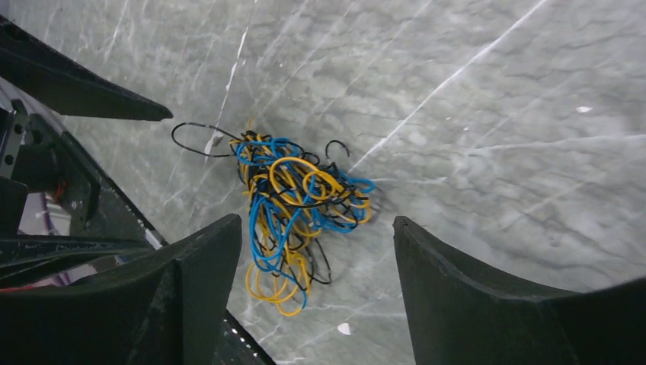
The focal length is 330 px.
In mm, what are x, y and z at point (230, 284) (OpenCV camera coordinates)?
(-40, 42, 133)

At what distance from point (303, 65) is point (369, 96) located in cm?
5.4

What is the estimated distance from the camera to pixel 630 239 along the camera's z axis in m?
0.137

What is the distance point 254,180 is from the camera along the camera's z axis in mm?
206

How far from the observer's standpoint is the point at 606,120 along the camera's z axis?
138 mm

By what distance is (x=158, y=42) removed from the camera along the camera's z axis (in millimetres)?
303

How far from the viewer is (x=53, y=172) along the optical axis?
41.5 centimetres

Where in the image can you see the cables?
(297, 205)

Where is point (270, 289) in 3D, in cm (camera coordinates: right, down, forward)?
(-4.5, 8.4, 25.4)

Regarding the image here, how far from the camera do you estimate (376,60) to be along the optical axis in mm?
190

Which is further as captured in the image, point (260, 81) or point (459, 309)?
point (260, 81)

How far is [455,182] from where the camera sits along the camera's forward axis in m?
0.173

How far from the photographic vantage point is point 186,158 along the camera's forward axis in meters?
0.296

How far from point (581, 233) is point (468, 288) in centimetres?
11.3

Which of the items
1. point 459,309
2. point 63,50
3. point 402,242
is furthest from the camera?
point 63,50

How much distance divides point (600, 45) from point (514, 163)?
0.058 m

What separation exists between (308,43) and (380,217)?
0.396 feet

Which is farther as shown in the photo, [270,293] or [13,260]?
[270,293]
